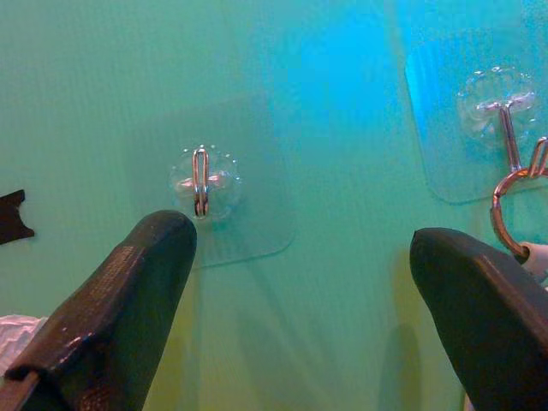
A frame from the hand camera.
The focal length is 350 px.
Query: Which is closer to the camera if you compare the spot at pixel 461,297 and the spot at pixel 28,306?
Result: spot at pixel 461,297
Query: Report the depth value at the spot at pixel 222,369. (in m)
Result: 0.125
Query: What's the 3D distance the spot at pixel 362,293 to the spot at pixel 222,369 (m)?
Result: 0.057
Query: distance camera the spot at pixel 362,293
(in m)
Result: 0.120
Query: How far away does the spot at pixel 358,135 sit from the point where this was shot (m)?
Result: 0.120
Query: Please report the distance between the lens and the spot at pixel 217,275. (in m)
Result: 0.124
